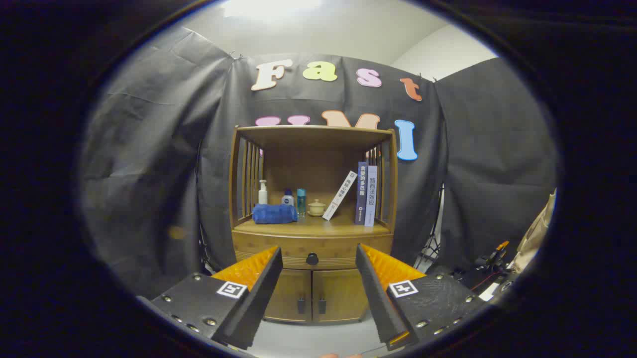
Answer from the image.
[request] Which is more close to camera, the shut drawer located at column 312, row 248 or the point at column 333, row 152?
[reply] the shut drawer located at column 312, row 248
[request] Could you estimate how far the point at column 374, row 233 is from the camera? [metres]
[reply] 0.490 m
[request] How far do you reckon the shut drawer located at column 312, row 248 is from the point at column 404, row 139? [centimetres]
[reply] 91.5 cm
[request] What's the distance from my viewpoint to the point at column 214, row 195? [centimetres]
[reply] 73.6 cm
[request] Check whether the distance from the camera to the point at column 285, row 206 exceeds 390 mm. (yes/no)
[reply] yes
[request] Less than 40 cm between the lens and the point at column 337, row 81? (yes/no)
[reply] no
